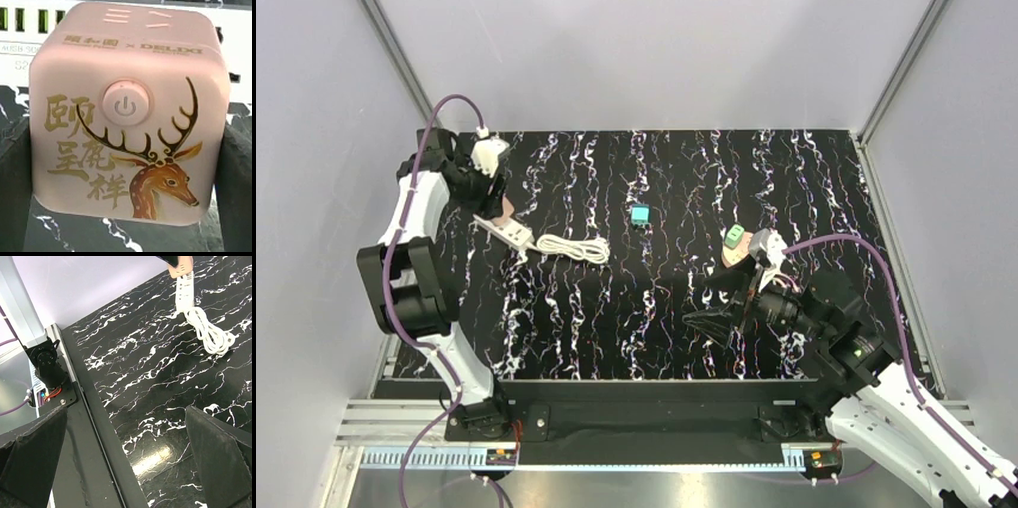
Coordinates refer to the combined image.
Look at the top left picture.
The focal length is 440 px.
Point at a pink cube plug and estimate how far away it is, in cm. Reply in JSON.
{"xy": [125, 125], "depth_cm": 12.2}
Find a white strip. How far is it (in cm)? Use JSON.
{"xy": [13, 24], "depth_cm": 23.2}
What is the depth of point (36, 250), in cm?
29.8
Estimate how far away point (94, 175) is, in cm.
13.0
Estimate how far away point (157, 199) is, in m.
0.131
